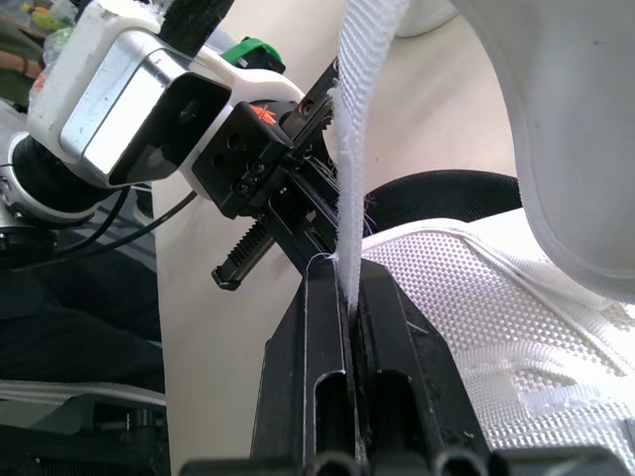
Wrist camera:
**Question:** How far is point [409, 89] beyond point [485, 371] as seen from the camera (m)? Roughly is fine.
**Answer:** It's 0.12 meters farther away.

**Question:** How far is point [448, 188] beyond point [382, 238] as seen from the camera (m)? Roughly is fine.
**Answer:** It's 0.04 meters farther away.

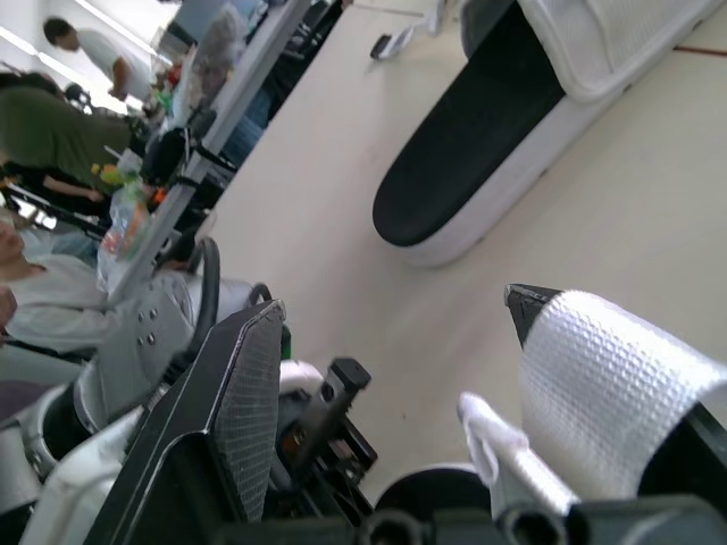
**Question:** How far is point [532, 257] beyond the white strap located at [602, 386] as seen from the camera (m)? Roughly is fine.
**Answer:** It's 0.14 meters farther away.

**Question:** How far is point [161, 325] beyond point [247, 377] as seen from the camera (m)? Roughly is fine.
**Answer:** It's 0.12 meters farther away.

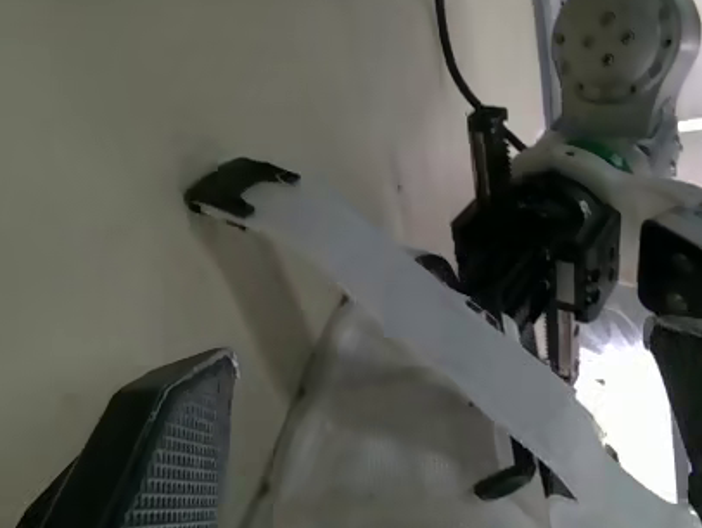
**Question:** How far is point [668, 168] beyond point [153, 196] as seen from the camera (m)? Roughly is fine.
**Answer:** It's 0.14 meters farther away.

**Question:** How far is point [547, 295] beyond point [146, 459] as seen from the camera (m)? Roughly is fine.
**Answer:** It's 0.19 meters farther away.

